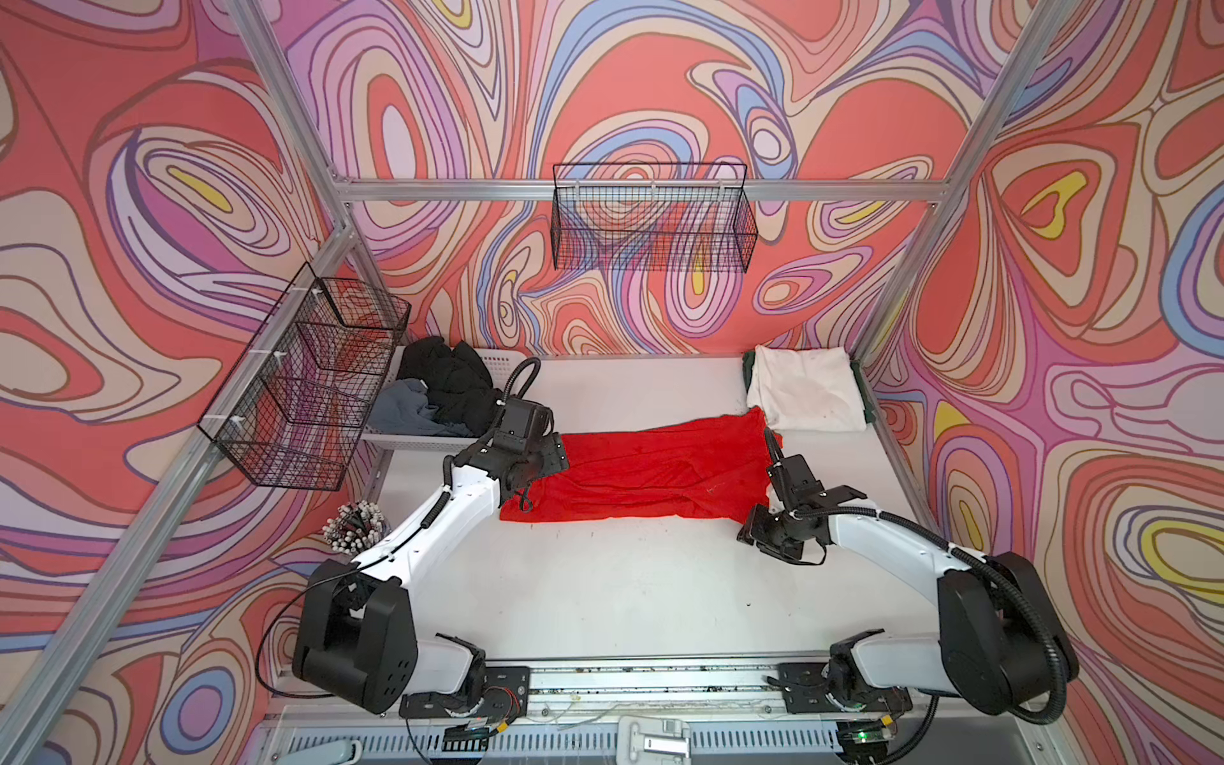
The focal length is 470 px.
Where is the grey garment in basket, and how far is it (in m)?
(401, 408), 1.007 m
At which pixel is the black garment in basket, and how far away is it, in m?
(462, 393), 1.005 m
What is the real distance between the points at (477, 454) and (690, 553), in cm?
48.8
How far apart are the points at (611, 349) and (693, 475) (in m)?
0.44
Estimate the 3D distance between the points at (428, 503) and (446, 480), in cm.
3.3
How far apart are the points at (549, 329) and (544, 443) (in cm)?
51.2
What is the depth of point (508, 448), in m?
0.66
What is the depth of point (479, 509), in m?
0.56
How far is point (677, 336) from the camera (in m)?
1.25
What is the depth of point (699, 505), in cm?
93.2
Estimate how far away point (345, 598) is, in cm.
46.3
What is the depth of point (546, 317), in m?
1.20
